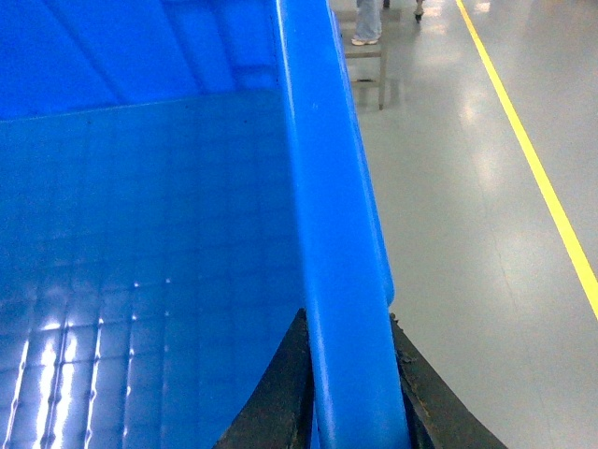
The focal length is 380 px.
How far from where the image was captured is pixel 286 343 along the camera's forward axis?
0.079m

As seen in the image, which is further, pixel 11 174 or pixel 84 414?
pixel 11 174

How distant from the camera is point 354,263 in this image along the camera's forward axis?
0.253 ft

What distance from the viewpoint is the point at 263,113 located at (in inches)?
11.19

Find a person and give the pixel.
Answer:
[366,22]

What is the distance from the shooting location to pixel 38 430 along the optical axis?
0.213 m

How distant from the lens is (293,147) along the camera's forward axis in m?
0.085

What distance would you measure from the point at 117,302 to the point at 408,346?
0.216 meters

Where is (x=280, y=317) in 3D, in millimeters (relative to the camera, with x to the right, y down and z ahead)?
(-15, 52, 229)

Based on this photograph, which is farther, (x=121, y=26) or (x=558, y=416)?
(x=558, y=416)

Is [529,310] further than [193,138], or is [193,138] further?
[529,310]

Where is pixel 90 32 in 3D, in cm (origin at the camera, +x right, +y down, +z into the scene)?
(-13.3, -12.4, 23.0)

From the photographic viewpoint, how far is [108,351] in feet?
0.743

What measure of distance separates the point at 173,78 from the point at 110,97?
53 millimetres

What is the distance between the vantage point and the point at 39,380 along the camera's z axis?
22.3 cm

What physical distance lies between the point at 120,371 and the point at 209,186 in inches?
5.12

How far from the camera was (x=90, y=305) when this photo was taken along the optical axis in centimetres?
23.9
